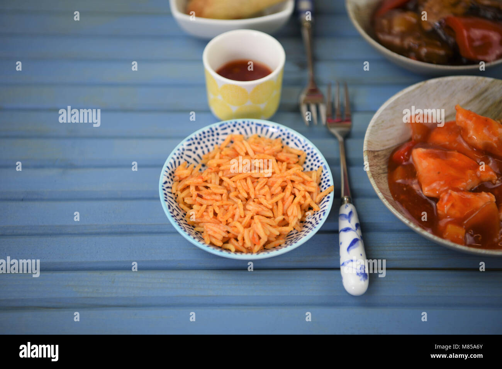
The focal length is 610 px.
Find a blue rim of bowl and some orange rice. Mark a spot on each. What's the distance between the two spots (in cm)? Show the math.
Blue rim of bowl: at (235, 254), depth ≈ 37.8 cm
Orange rice: at (248, 193), depth ≈ 41.0 cm
Gap in the image plane ≈ 3.8 cm
Depth gap = 41.0 − 37.8 = 3.2 cm
Straight-line distance = √(gap in the image plane² + depth gap²) = √(3.8² + 3.2²) = 5.0 cm
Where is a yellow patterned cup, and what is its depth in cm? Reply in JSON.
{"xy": [243, 90], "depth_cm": 43.7}
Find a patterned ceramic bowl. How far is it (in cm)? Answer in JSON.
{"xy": [217, 137], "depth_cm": 44.2}
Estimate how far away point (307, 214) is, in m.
0.41
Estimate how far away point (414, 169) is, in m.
0.41
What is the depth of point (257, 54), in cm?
47.2
